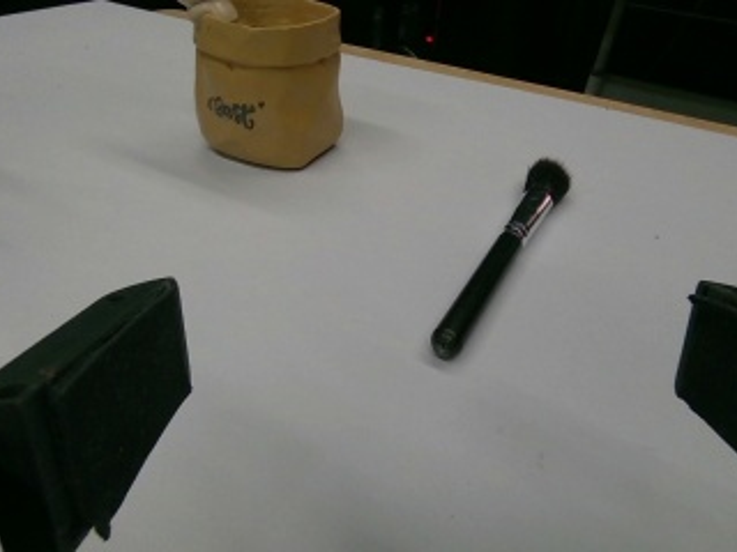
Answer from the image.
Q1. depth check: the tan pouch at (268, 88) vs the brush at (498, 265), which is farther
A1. The tan pouch.

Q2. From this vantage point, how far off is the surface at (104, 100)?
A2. 368 millimetres.

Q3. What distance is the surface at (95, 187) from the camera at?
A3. 269 millimetres.

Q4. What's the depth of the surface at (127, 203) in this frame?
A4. 257 millimetres.

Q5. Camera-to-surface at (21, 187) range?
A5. 267 millimetres.

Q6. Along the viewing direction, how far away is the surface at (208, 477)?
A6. 142 millimetres.

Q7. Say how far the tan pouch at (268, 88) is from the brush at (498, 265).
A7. 148 millimetres.

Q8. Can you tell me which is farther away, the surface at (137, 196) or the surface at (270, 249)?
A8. The surface at (137, 196).

